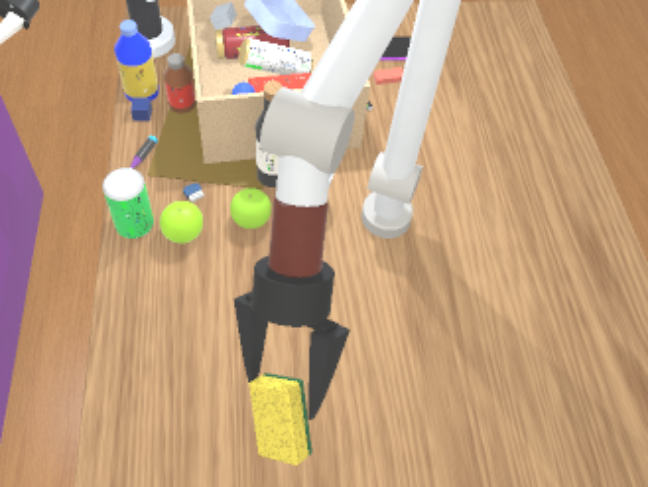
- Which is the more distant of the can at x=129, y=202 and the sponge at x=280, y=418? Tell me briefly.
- Probably the can.
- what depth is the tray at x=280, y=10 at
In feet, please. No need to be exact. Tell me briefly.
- Maybe 5 feet.
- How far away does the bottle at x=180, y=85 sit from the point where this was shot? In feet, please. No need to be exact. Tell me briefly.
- The depth is 4 feet.
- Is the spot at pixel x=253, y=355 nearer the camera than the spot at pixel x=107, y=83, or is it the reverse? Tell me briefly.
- The spot at pixel x=253, y=355, it seems.
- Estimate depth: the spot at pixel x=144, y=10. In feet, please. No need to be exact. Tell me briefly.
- It's 4 feet away.
